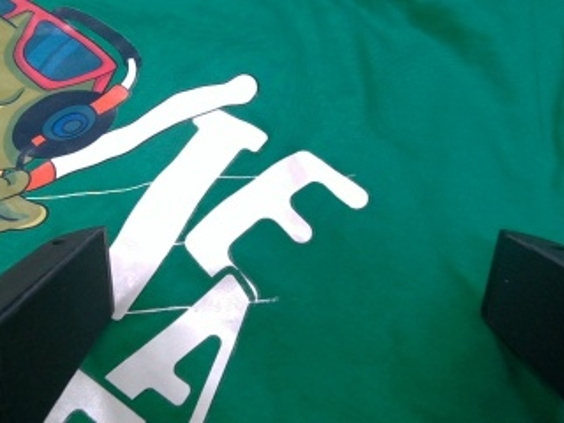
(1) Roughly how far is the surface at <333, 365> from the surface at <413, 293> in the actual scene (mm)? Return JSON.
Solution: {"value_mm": 27}
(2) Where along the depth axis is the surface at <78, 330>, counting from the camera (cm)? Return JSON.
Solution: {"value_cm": 6.7}
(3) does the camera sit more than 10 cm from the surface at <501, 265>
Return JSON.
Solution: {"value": false}
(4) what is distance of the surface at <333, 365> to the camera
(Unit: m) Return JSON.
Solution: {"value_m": 0.089}
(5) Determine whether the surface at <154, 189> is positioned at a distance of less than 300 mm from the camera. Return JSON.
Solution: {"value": true}
